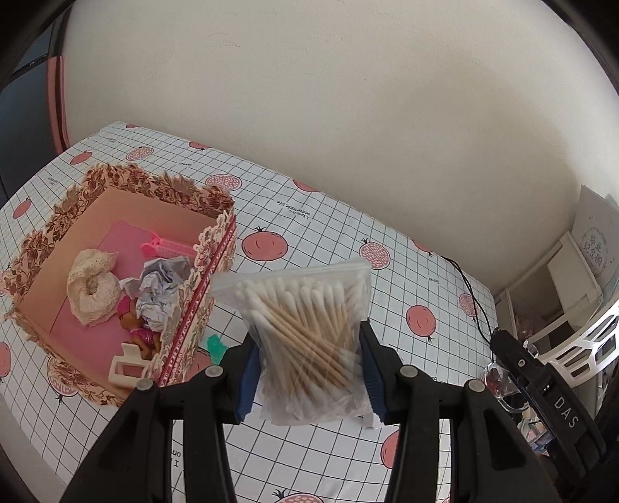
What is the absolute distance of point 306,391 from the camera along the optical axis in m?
0.095

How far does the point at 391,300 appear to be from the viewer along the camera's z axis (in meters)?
0.382

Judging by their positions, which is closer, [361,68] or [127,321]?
[127,321]

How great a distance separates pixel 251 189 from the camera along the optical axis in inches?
17.32

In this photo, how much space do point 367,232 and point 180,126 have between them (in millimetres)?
603

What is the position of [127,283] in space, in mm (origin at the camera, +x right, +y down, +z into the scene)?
(-187, 18, 195)

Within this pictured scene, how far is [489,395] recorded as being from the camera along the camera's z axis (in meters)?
0.055

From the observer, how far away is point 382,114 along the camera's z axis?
1.287 feet

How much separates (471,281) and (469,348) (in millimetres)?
195

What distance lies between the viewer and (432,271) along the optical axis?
463 mm

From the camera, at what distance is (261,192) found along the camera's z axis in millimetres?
444

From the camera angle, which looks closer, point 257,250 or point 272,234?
point 257,250

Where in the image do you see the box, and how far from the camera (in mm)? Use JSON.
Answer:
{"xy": [116, 270], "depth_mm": 255}

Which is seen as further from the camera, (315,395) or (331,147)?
(331,147)

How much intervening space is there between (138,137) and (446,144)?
0.757 meters

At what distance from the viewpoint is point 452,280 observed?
1.543 ft

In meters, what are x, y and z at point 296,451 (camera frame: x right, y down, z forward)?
(-0.013, 0.208, 0.209)

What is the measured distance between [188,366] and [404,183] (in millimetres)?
525
